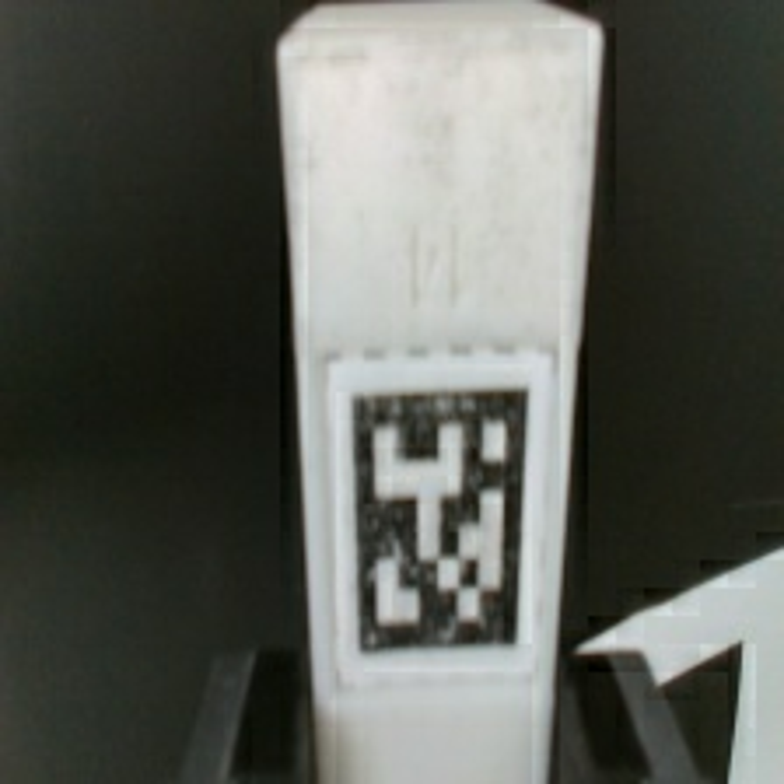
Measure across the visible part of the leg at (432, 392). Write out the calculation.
Physical span ≈ 2.7 cm
Edges: (299, 392), (575, 392)
Apparent span = 575 − 299 = 276 px
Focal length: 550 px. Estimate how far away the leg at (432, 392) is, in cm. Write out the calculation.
Distance = focal length × physical span / apparent span = 550 × 2.7 / 276 = 5.4 cm
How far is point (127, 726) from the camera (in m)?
0.099
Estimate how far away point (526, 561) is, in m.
0.057
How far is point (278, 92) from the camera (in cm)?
7.8
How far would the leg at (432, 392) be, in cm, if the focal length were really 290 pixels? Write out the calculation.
Distance = focal length × physical span / apparent span = 290 × 2.7 / 276 = 2.8 cm
